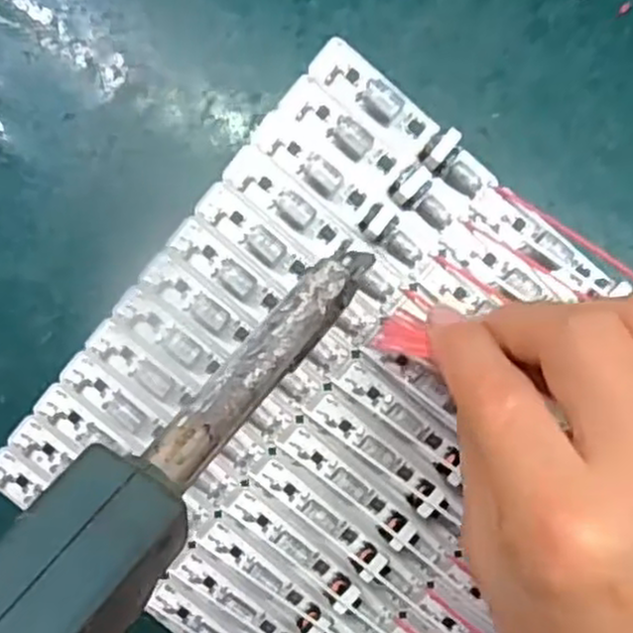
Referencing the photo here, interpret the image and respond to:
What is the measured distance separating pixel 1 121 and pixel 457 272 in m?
0.16

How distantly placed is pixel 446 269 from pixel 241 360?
0.11m

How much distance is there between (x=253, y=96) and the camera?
27.0 centimetres

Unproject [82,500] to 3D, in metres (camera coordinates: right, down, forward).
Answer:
(-0.048, 0.038, 0.145)

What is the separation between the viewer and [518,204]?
27.5 centimetres

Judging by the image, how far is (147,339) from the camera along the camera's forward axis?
0.858 ft

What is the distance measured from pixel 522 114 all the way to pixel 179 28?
0.12 m

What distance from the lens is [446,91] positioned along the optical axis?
27.7 centimetres

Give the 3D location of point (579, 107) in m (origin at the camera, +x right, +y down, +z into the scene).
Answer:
(0.085, -0.066, 0.278)

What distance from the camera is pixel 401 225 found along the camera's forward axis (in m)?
0.27

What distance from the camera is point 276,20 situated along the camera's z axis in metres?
0.27

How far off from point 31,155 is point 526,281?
0.569ft

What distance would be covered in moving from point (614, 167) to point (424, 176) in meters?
0.07

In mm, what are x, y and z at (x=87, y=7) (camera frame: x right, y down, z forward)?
(-79, -101, 267)

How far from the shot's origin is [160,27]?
0.882 ft

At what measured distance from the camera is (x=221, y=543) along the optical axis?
258mm

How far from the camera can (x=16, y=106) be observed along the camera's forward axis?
0.26m
